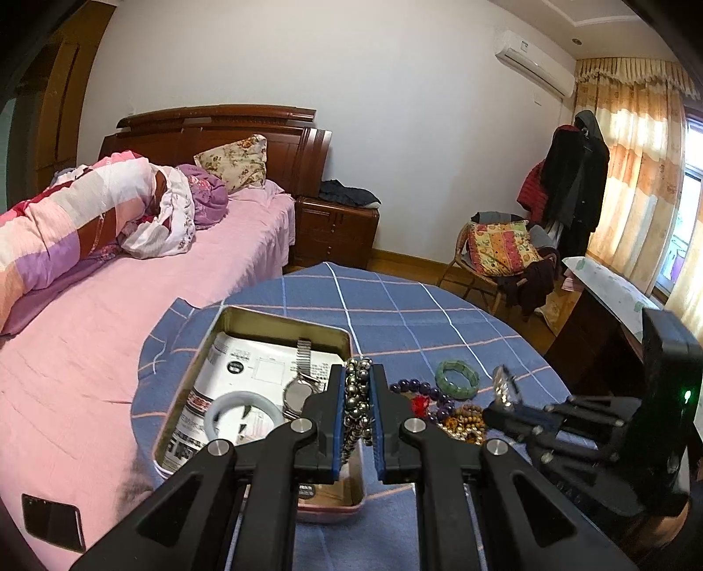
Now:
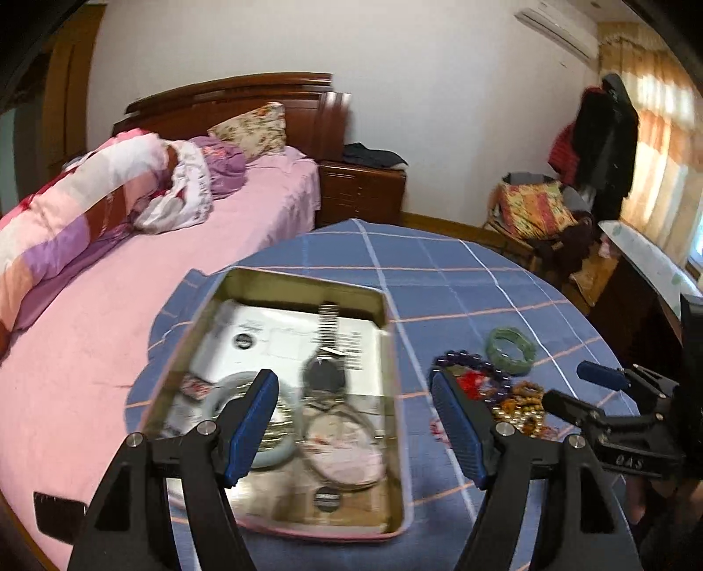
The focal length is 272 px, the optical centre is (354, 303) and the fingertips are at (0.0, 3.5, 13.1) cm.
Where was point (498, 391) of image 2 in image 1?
[442, 411]
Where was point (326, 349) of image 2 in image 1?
[303, 376]
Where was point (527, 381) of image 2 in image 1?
[470, 404]
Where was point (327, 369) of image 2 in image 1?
[303, 392]
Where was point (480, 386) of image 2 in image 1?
[427, 408]
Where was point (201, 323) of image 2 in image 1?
[203, 350]
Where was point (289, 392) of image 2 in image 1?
[272, 407]
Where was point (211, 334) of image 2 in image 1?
[209, 360]
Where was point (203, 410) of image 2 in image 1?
[205, 421]
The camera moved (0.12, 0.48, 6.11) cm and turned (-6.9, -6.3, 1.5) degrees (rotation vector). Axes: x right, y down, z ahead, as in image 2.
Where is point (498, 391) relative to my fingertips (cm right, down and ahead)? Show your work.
Same point in image 1: (442, 411)
Lens distortion: too large to triangulate
Depth by eye: about 19.6 cm
Right of the camera: about 12.1 cm
Down from the camera: about 7.3 cm
From the fingertips = (right, down, depth) - fingertips = (12.1, 7.3, 19.6) - (0.0, 3.5, 13.1) = (12.1, 3.8, 6.5) cm
Between the fingers? no
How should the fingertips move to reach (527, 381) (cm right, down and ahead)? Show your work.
Same point in image 1: (470, 404)
Lens distortion: too large to triangulate
Depth by eye: about 22.4 cm
Right of the camera: about 17.3 cm
Down from the camera: about 7.9 cm
From the fingertips = (right, down, depth) - fingertips = (17.3, 7.9, 22.4) - (0.0, 3.5, 13.1) = (17.3, 4.4, 9.3) cm
Between the fingers? no
